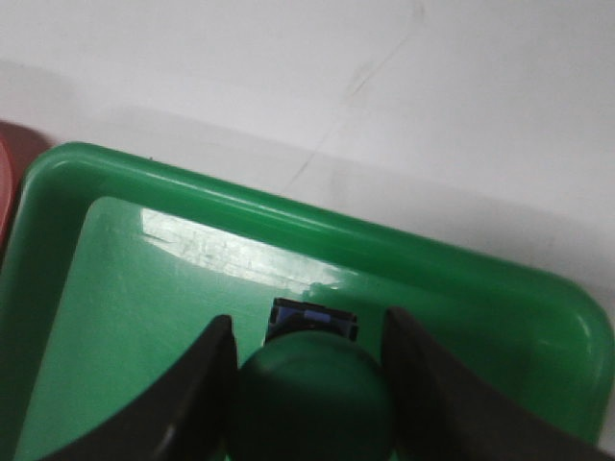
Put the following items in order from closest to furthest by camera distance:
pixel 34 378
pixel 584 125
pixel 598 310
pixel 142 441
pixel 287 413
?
pixel 142 441 → pixel 287 413 → pixel 598 310 → pixel 584 125 → pixel 34 378

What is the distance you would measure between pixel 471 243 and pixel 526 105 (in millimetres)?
66

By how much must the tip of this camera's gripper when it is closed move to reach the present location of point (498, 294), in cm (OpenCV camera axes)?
(7.1, -0.3, 6.5)

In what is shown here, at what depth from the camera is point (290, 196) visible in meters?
0.220

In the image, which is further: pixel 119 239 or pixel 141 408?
pixel 119 239

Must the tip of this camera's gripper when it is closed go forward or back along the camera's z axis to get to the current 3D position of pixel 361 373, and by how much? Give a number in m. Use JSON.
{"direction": "back", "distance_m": 0.022}

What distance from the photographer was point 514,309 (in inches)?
7.41

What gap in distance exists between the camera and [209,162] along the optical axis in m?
0.227

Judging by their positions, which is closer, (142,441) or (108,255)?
(142,441)

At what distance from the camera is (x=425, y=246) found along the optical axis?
0.602 ft

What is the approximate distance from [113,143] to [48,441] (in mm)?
146

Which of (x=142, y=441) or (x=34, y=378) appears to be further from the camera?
(x=34, y=378)

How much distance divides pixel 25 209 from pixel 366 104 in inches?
6.29

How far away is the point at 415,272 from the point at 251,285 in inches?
2.96

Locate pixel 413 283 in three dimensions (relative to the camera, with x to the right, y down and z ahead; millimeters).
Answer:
(47, 28, 205)

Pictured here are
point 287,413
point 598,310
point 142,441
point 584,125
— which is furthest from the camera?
point 584,125

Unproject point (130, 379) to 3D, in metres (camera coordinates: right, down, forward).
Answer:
(-0.082, 0.075, 0.224)

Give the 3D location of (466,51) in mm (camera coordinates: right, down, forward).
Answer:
(73, -76, 216)

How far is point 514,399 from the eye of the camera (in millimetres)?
201

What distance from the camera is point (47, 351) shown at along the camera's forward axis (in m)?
0.231

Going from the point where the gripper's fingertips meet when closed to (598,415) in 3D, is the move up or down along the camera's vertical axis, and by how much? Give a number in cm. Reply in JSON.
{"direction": "down", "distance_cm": 3.9}

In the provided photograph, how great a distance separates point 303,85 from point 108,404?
0.578 ft

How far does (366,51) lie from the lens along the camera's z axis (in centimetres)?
22.2

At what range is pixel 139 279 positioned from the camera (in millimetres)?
227

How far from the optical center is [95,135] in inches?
9.33

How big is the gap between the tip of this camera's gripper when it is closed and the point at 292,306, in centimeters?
1.3

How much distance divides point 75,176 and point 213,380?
6.20 inches
